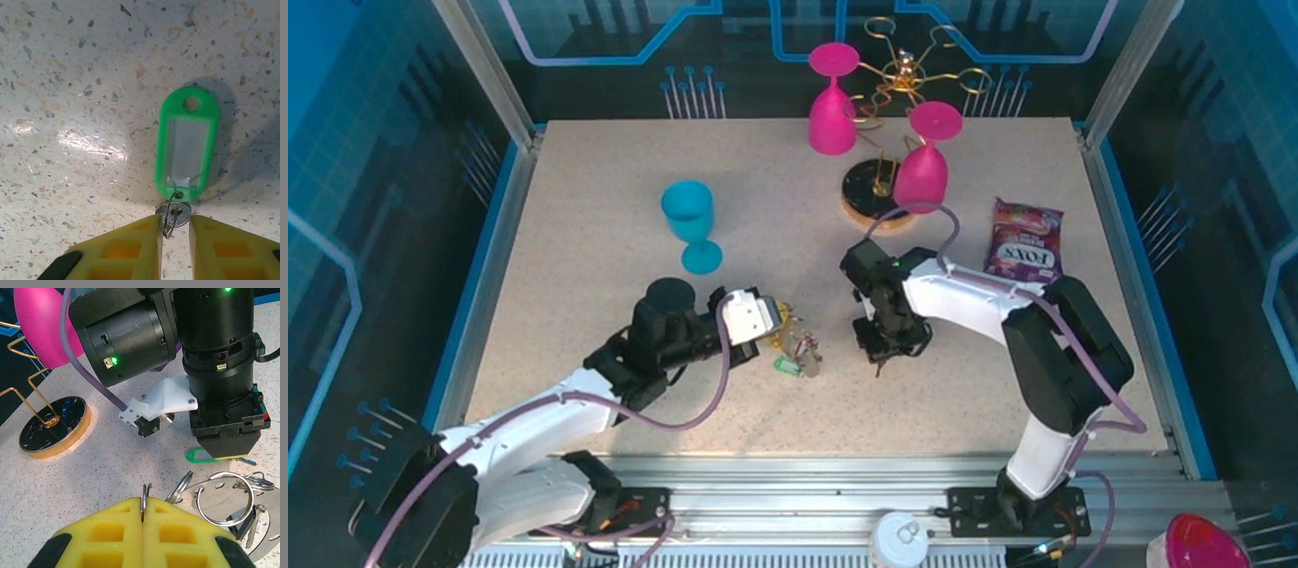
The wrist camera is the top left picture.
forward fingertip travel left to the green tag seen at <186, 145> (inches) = 0.5
